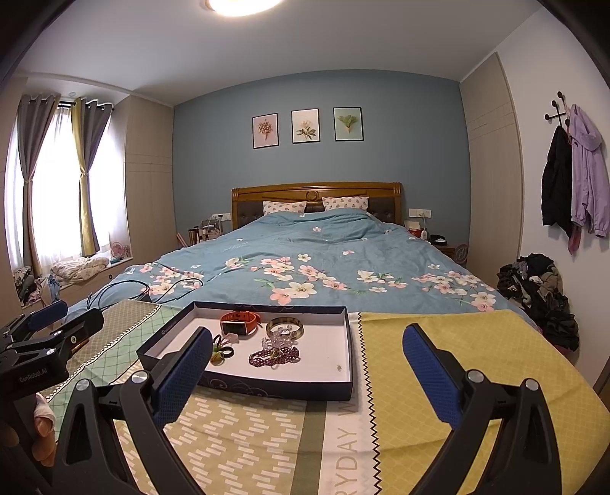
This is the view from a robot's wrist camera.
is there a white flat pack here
no
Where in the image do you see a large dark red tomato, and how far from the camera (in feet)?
The camera can't see the large dark red tomato from here.
How far does the camera sit from the spot at (x=207, y=101)?
~7.4 feet
For my depth test, please say which of the spot at (x=435, y=395) and the spot at (x=388, y=377) is the farther object.
the spot at (x=388, y=377)
Is there a dark blue shallow box in view?
yes
